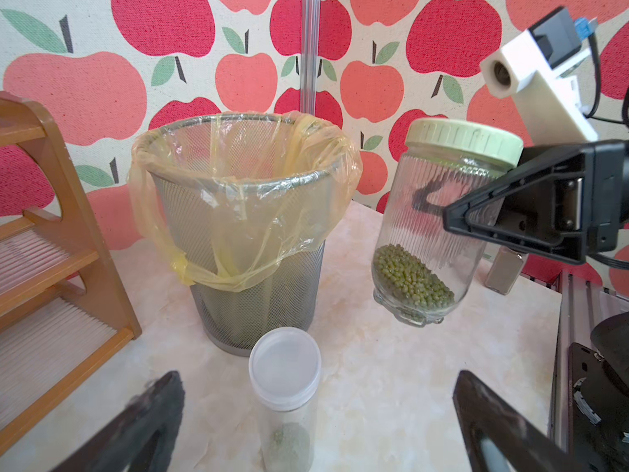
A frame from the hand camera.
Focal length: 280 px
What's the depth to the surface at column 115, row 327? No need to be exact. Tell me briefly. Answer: Looks like 17 inches.
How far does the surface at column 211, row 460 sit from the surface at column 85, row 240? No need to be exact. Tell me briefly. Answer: Close to 11 inches.
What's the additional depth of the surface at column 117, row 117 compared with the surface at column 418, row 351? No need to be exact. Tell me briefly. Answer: Just about 3 inches.
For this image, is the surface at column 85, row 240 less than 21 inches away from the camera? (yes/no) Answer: yes
